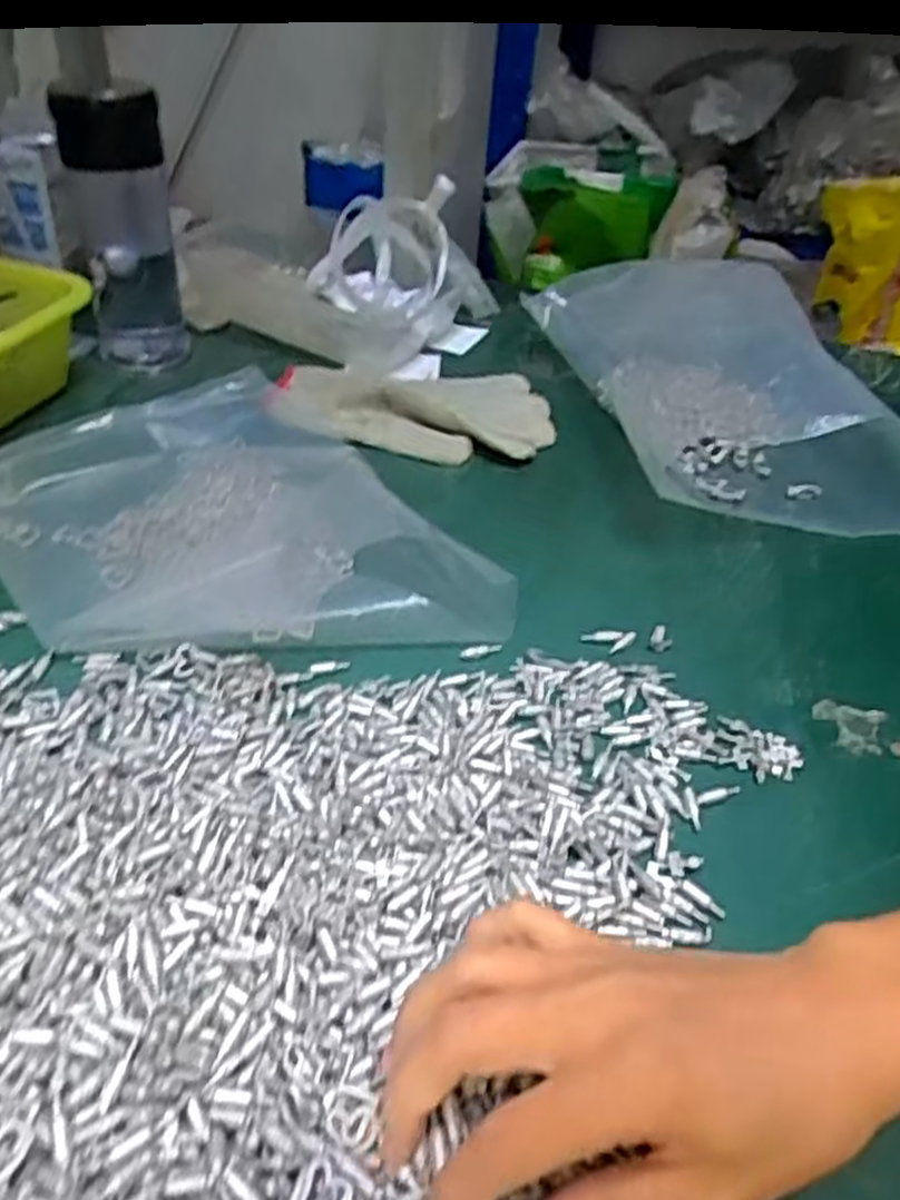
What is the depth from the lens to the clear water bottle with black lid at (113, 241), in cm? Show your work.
Edges: (109, 83), (149, 370)
Physical size across the view ≈ 21.2 cm
Size in the image = √((149 - 109)² + (370 - 83)²) = 290 px
Focal length ≈ 880 px
Distance from the camera = focal length × physical size / size in the image = 880 × 21.2 / 290 = 64.3 cm
